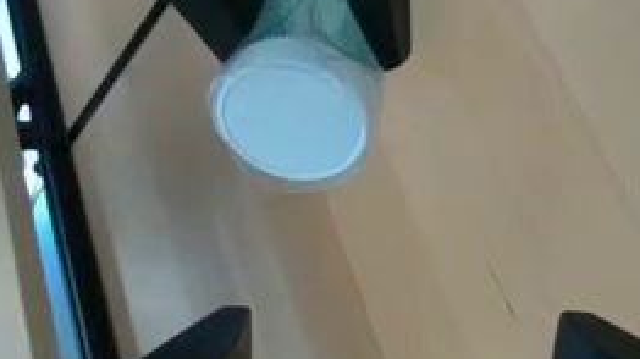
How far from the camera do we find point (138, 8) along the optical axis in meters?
0.572

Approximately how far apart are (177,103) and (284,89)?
401mm

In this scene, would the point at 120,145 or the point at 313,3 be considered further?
the point at 120,145

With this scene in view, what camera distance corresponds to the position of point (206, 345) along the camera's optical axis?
0.301ft

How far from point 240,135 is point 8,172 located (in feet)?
0.814

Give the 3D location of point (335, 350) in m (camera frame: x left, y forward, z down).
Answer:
(-0.008, 0.396, 0.086)

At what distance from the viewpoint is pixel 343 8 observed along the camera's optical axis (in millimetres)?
147

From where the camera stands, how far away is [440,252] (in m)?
0.349

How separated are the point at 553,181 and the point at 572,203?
1.2 centimetres

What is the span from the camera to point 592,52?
0.299 m

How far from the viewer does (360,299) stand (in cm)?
38.6

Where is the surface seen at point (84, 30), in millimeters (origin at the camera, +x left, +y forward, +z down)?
(188, 638, -118)

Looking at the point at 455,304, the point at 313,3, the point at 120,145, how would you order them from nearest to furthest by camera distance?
the point at 313,3 < the point at 455,304 < the point at 120,145

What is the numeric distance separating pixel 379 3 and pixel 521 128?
0.190 m

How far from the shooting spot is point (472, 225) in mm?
337

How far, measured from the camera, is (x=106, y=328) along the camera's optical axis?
0.575 meters

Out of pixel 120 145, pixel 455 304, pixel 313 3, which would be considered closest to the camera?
pixel 313 3

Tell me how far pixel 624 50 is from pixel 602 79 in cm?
1.3

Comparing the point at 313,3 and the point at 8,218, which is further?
the point at 8,218

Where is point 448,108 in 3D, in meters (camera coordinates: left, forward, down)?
(-0.057, 0.351, -0.031)

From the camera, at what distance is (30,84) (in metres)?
0.662

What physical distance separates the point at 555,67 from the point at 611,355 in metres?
0.241
